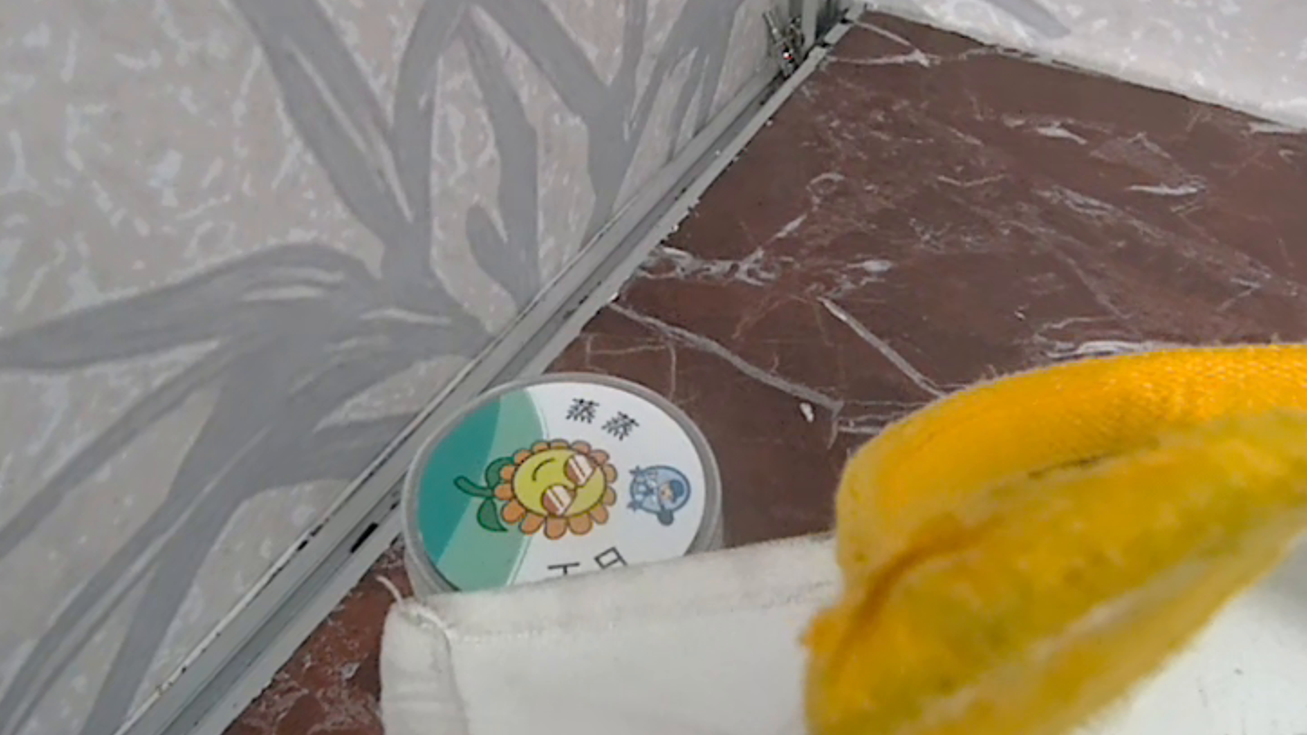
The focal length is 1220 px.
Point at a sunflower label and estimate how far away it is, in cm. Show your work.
Pixel: (562, 479)
Endpoints: (414, 497), (708, 458)
Size in the image = sqrt((708 - 414)^2 + (497 - 458)^2) = 297 px
Physical size: about 7.6 cm
Depth = focal length * physical size / size in the image = 1220 * 7.6 / 297 = 31.2 cm
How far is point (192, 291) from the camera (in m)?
0.387
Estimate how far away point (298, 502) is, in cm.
46.6
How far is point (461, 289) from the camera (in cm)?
51.9
